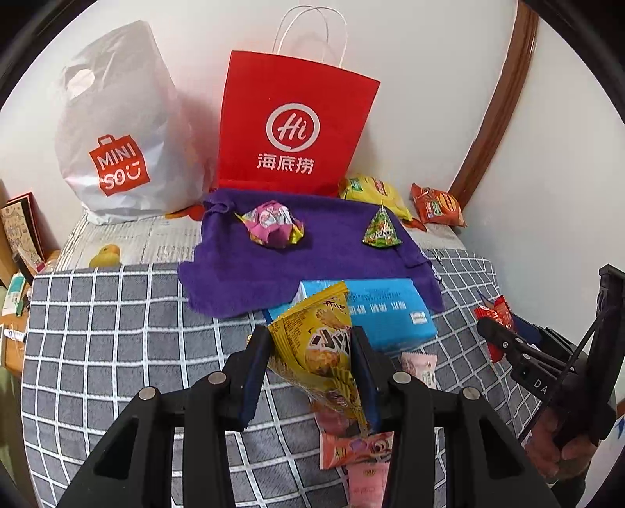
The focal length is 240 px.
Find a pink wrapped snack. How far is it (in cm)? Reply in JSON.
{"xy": [272, 223], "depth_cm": 28.4}
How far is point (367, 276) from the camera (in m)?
0.358
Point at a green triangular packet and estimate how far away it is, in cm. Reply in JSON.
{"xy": [381, 231], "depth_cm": 39.8}
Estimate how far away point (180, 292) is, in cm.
26.0
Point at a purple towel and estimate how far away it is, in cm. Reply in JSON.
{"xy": [274, 254], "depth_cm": 34.2}
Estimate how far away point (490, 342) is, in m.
0.159
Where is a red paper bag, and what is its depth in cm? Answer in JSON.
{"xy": [293, 129], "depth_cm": 32.8}
